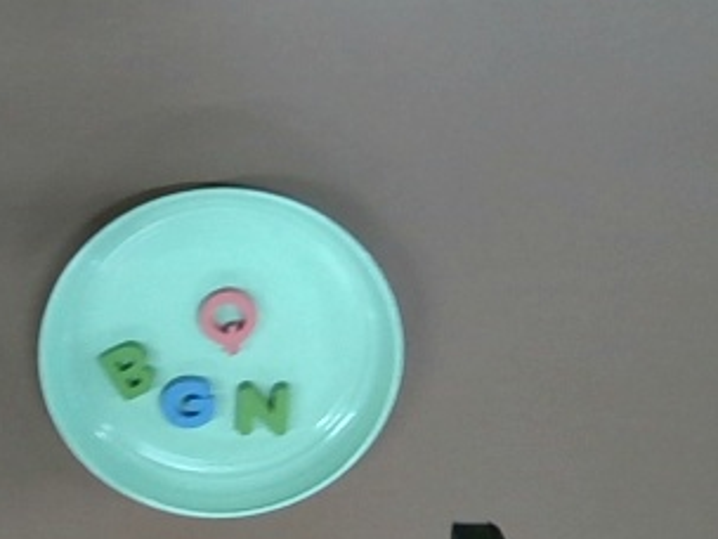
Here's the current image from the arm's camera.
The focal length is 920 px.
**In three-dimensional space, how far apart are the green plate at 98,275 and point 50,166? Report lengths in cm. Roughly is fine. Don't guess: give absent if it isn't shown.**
About 6 cm

